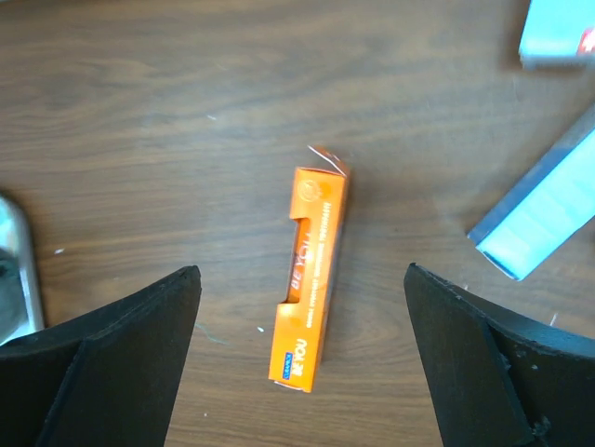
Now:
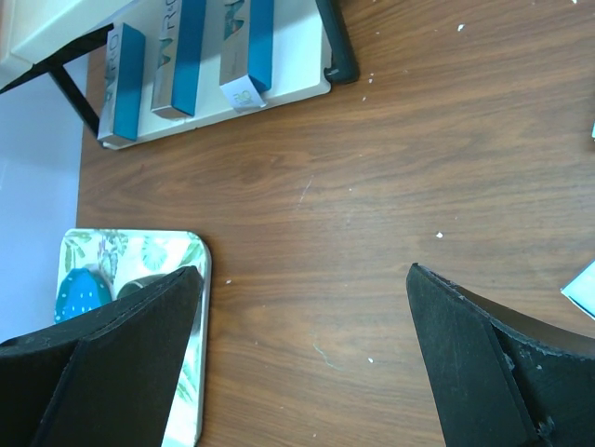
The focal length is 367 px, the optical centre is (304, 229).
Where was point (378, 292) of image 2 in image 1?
[263, 252]
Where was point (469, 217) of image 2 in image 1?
[367, 154]
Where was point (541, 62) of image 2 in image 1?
out of view
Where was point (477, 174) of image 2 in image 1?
[376, 97]
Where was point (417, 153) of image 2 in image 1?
[300, 65]
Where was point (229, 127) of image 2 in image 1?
[3, 12]
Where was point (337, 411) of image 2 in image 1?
[228, 387]
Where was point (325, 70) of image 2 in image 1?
out of view
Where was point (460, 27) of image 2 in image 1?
out of view
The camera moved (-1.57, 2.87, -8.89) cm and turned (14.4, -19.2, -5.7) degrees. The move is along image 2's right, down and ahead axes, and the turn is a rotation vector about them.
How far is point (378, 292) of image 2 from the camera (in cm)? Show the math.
Match in image 1: (263, 252)
Lens distortion: small
Without the rotation = (263, 252) rotated by (-14.4, 19.2, 5.7) degrees = (382, 352)
Disparity in y = 352 − 292 = 60 px
Pixels from centre = 352 − 229 = 123 px
Depth = (focal length × move down − pixels from centre × move ahead) / disparity = (367 × 2.87 − 123 × (-8.89)) / 60 = (1053.29 − (-1093.47)) / 60 = 2146.76 / 60 = 35.8 cm
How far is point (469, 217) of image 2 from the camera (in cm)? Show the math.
Match in image 1: (367, 154)
Lens distortion: small
Without the rotation = (367, 154) rotated by (-14.4, 19.2, 5.7) degrees = (508, 258)
Disparity in y = 258 − 217 = 41 px
Pixels from centre = 258 − 229 = 29 px
Depth = (focal length × move down − pixels from centre × move ahead) / disparity = (367 × 2.87 − 29 × (-8.89)) / 41 = (1053.29 − (-257.81)) / 41 = 1311.1 / 41 = 32.0 cm
